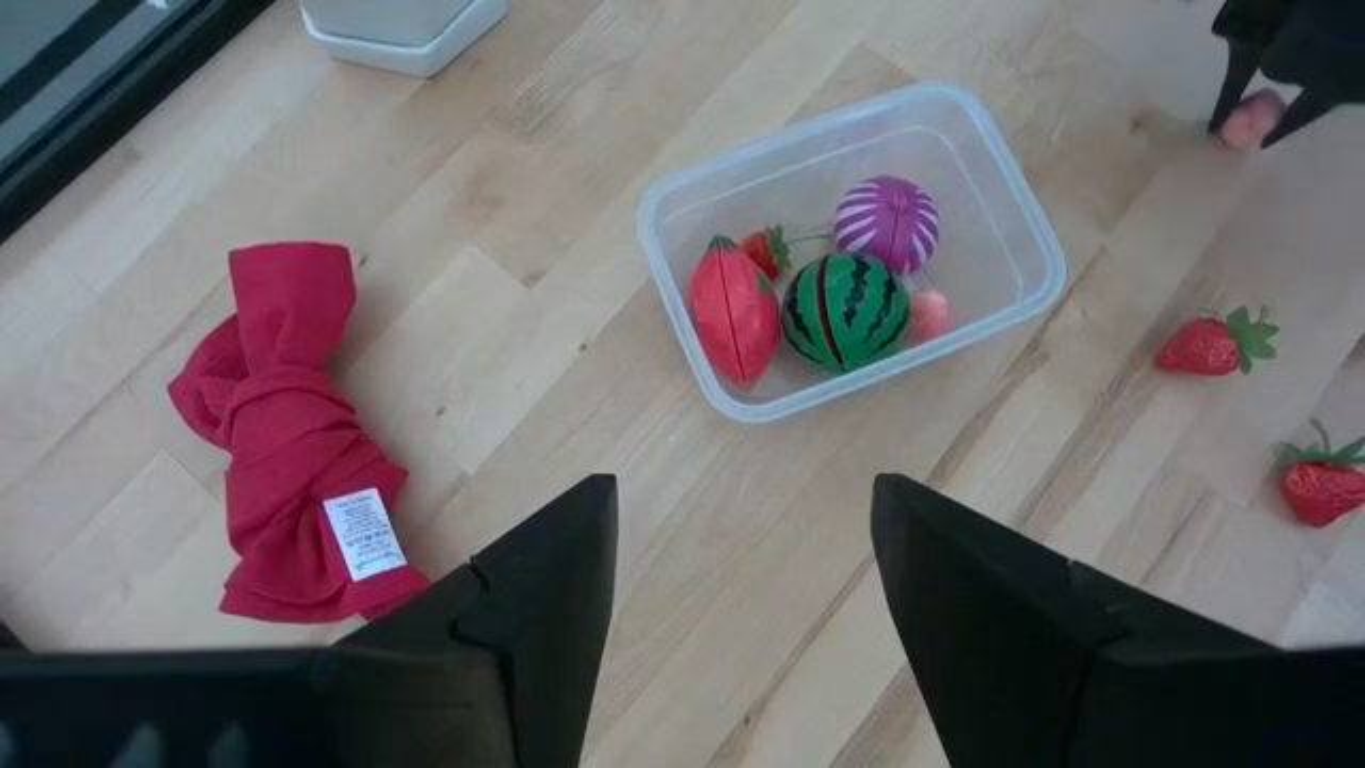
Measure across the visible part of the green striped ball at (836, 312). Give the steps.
Real span ≈ 5.9 cm
Edge pixels: (783, 312), (907, 312)
Apparent span = 907 − 783 = 124 px
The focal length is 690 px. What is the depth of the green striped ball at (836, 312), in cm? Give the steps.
Depth = focal length × real span / apparent span = 690 × 5.9 / 124 = 32.8 cm
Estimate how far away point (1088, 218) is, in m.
0.400
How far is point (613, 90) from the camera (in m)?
0.416
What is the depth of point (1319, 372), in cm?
38.0
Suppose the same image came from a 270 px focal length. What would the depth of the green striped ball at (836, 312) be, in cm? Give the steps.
Depth = focal length × real span / apparent span = 270 × 5.9 / 124 = 12.8 cm
